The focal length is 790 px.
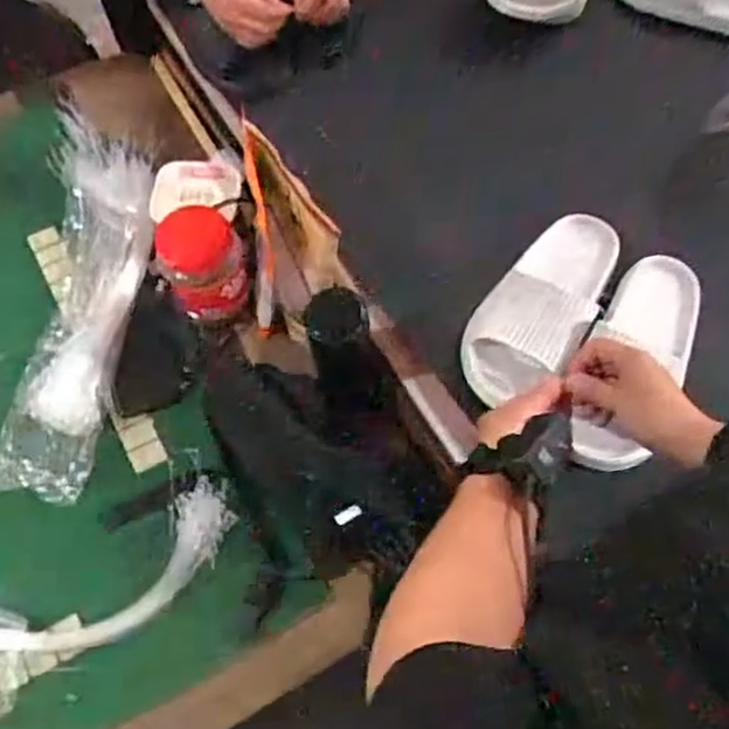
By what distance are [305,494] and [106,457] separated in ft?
0.78

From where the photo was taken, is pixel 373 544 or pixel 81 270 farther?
pixel 81 270

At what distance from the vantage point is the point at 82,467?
34.90 inches

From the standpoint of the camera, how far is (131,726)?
0.76 meters

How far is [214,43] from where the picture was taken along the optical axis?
43.49 inches

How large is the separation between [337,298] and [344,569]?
11.11 inches

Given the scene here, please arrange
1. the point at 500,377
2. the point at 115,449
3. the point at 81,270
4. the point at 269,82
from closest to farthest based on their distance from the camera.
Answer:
the point at 500,377
the point at 115,449
the point at 81,270
the point at 269,82

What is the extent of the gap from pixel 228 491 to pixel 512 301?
362 millimetres

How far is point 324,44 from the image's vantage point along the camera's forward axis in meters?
1.14

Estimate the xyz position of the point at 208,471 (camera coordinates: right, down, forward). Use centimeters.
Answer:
(-17.0, 11.7, 86.3)

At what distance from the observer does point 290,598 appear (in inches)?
32.24

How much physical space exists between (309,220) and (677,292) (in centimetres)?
38.8

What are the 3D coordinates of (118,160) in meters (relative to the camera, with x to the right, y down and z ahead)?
(-0.334, -0.277, 1.077)

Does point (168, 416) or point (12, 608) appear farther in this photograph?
point (168, 416)

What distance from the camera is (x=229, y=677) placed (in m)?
0.78

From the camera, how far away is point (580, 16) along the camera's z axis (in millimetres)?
1095

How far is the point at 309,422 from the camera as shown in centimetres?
83.7

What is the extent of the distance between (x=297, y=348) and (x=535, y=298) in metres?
0.32

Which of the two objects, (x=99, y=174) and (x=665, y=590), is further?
(x=99, y=174)

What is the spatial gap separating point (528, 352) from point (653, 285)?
168 mm

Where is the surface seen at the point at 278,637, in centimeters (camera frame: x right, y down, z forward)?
(-8.7, 27.7, 80.4)

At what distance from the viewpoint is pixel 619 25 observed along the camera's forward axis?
1122 millimetres

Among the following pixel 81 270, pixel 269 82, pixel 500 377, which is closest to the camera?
pixel 500 377
